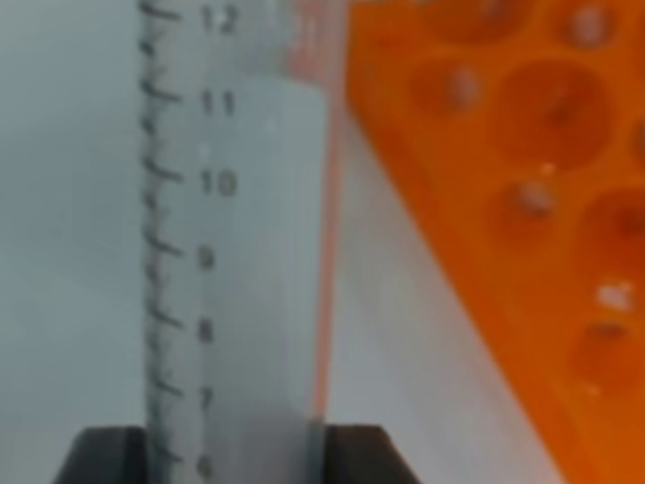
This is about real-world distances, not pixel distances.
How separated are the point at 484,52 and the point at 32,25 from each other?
5.95 inches

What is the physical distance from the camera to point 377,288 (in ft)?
1.146

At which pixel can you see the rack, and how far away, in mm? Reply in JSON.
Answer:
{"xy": [621, 238], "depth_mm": 316}

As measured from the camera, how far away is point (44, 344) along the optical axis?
34.9cm

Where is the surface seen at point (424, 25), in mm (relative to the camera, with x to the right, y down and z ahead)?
(26, -55, 321)

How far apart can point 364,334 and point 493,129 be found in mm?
69

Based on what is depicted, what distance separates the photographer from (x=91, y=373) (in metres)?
0.345

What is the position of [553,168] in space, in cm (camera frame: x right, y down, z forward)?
(5.7, -1.8, 31.8)

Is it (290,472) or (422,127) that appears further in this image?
(422,127)

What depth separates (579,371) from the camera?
30.7 centimetres

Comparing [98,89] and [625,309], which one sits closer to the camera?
[625,309]

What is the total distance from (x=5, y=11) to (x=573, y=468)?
21.7cm

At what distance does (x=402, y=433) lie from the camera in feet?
1.098

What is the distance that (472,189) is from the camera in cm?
31.2

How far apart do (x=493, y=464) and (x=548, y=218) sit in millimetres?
66

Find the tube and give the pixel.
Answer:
[238,174]

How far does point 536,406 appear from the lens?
1.059 feet

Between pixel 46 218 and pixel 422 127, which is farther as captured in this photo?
pixel 46 218

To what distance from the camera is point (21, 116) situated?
0.373 metres
